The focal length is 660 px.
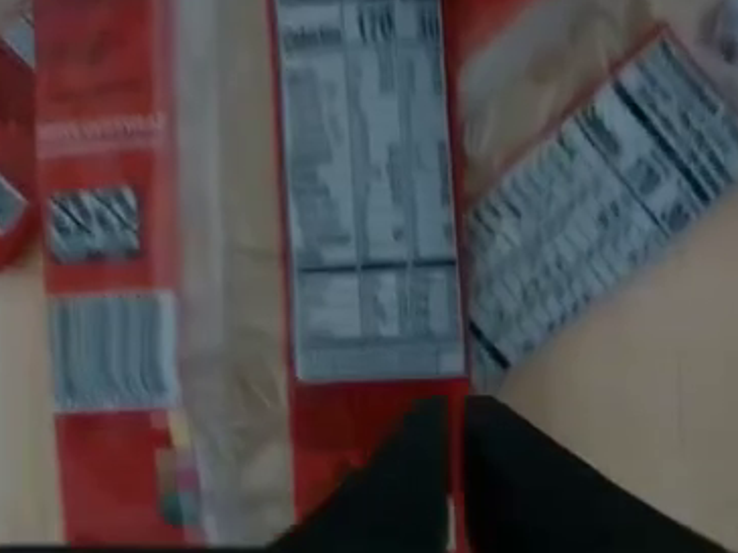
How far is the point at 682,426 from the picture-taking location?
0.154 meters

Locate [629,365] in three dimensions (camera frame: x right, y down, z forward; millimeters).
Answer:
(64, 22, 157)

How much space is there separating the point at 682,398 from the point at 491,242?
2.37 inches

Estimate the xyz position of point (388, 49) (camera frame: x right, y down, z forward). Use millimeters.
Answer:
(4, -50, 147)

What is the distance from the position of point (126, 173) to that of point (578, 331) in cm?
11.2

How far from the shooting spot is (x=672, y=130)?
0.157 meters

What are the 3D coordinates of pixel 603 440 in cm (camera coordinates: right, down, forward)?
(5.8, 4.0, 15.6)

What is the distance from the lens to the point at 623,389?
0.157 metres

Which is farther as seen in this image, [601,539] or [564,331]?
[564,331]

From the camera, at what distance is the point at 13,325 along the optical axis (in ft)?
0.601

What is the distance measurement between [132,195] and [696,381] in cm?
13.9

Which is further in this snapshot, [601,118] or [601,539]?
[601,118]

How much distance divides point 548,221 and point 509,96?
32mm

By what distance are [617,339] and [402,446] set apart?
0.095 meters

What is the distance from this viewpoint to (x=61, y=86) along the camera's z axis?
0.152m

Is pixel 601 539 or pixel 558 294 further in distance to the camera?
pixel 558 294

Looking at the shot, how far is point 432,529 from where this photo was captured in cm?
6.1

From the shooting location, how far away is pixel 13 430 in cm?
18.1

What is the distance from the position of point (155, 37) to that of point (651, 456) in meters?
0.151

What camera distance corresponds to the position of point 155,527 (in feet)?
0.465

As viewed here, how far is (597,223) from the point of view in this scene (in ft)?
0.519
